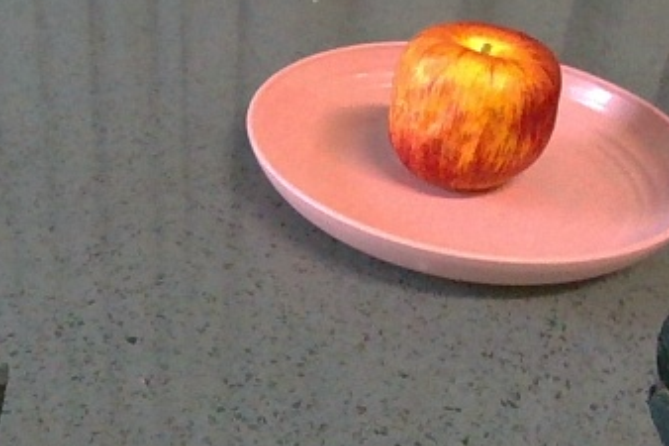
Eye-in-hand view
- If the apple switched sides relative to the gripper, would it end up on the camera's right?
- no
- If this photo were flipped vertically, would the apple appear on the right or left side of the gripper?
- right
